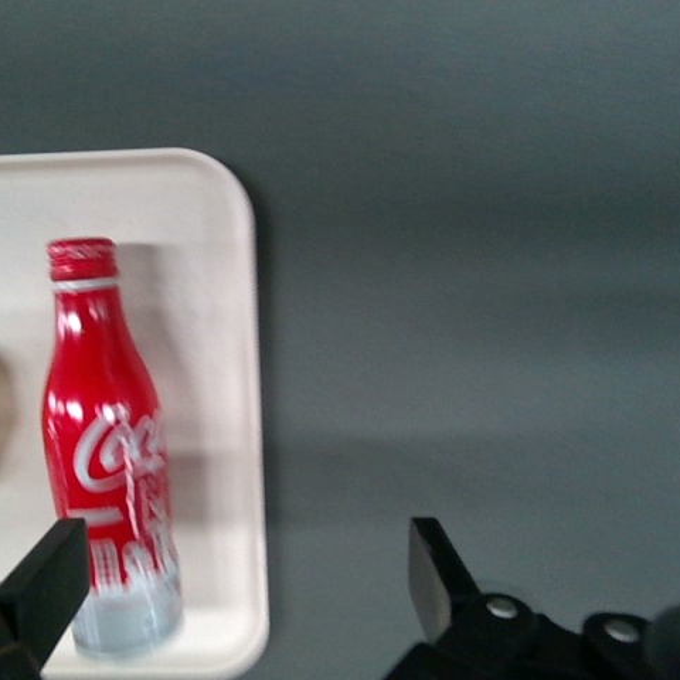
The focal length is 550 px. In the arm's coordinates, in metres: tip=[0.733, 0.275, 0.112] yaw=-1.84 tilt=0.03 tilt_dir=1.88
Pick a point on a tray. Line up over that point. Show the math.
Tray: pixel (201, 241)
Spot straight below the gripper: (264, 414)
Gap right in the image ≈ -0.028 m
Gap up in the image ≈ 0.085 m
Image right, in the arm's axes = (cos(yaw), sin(yaw)) = (cos(-1.84), sin(-1.84)) = (-0.266, -0.964)
Image up, in the arm's axes = (-sin(yaw), cos(yaw)) = (0.964, -0.266)
Move = gap right * image right + gap up * image up = -0.028 * (-0.266, -0.964) + 0.085 * (0.964, -0.266) = (0.089, 0.004) m
New position = tip + move = (0.733, 0.275) + (0.089, 0.004) = (0.822, 0.279) m
Length of the move = sqrt(0.089^2 + 0.004^2) = 0.089 m
Lined up before moving (within 0.02 m)? 0.089 >= 0.02, so no
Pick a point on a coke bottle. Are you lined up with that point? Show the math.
Coke bottle: pixel (106, 454)
Spot straight below the gripper: (264, 414)
Gap right in the image ≈ -0.060 m
Gap up in the image ≈ 0.001 m
Image right, in the arm's axes = (cos(yaw), sin(yaw)) = (cos(-1.84), sin(-1.84)) = (-0.266, -0.964)
Image up, in the arm's axes = (-sin(yaw), cos(yaw)) = (0.964, -0.266)
Move = gap right * image right + gap up * image up = -0.060 * (-0.266, -0.964) + 0.001 * (0.964, -0.266) = (0.017, 0.058) m
New position = tip + move = (0.733, 0.275) + (0.017, 0.058) = (0.750, 0.333) m
Length of the move = sqrt(0.017^2 + 0.058^2) = 0.060 m
Lined up (within 0.02 m)? 0.060 >= 0.02, so no
